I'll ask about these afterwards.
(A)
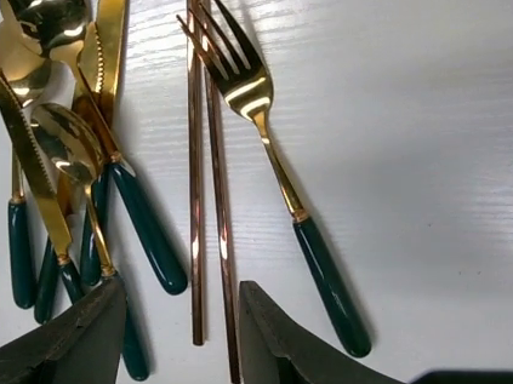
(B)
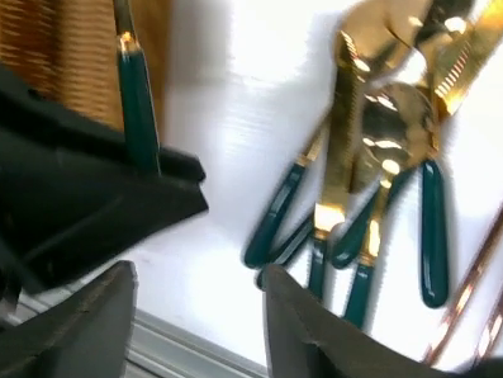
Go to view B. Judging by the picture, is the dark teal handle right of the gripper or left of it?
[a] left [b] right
b
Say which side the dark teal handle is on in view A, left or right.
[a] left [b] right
b
